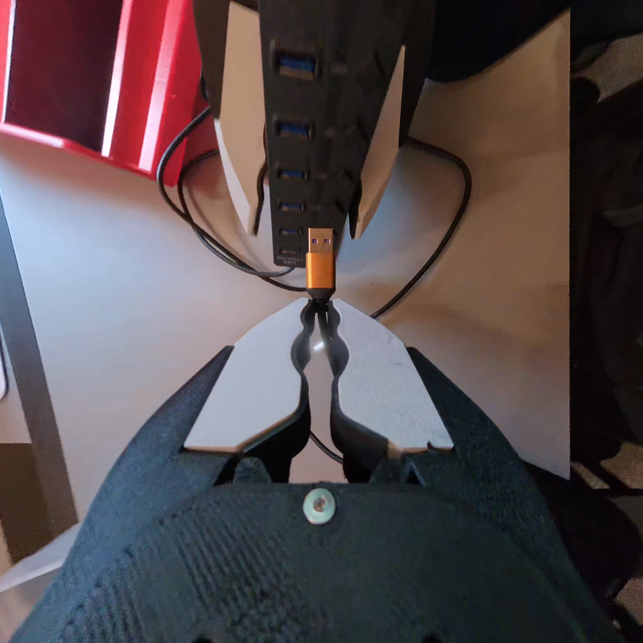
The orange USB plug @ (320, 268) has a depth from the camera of 0.131 m.
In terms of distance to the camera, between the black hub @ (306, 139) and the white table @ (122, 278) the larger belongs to the white table.
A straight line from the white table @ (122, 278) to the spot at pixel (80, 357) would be 0.113 m long.
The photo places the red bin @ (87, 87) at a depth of 0.243 m.
